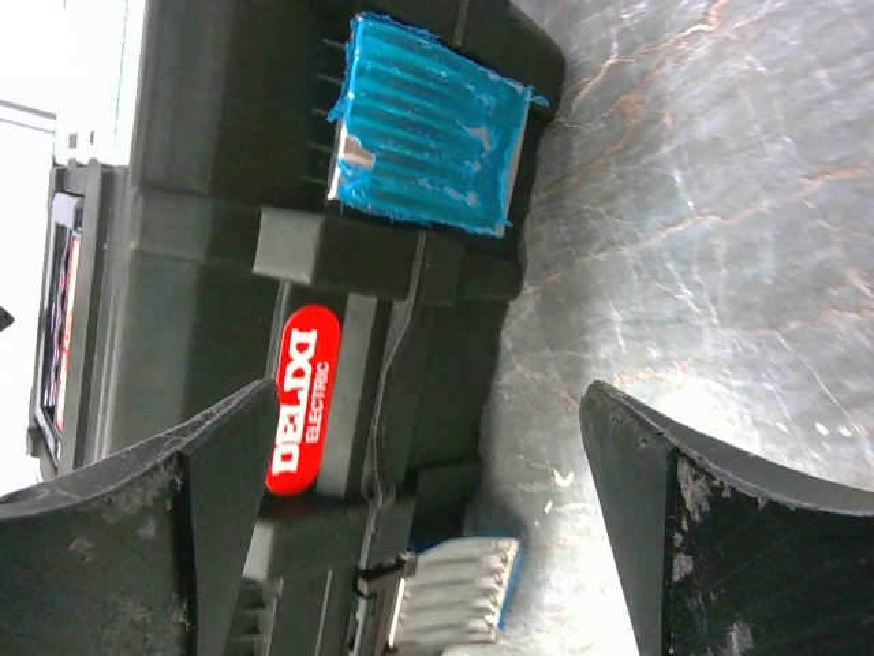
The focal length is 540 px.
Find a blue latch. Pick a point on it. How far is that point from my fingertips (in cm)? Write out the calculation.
Where the fingertips would meet: at (426, 393), depth ≈ 14.9 cm
Blue latch: at (425, 130), depth ≈ 20.4 cm
Ahead = object depth − fingertip depth = 20.4 − 14.9 = 5.5 cm
Right of the fingertips ≈ -0.1 cm
Down from the fingertips ≈ -9.4 cm
Total distance = √(ahead² + right² + down²) = √(5.5² + (-0.1)² + (-9.4)²) = 10.9 cm
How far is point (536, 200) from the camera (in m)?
0.309
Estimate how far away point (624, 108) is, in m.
0.273
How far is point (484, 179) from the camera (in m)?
0.227
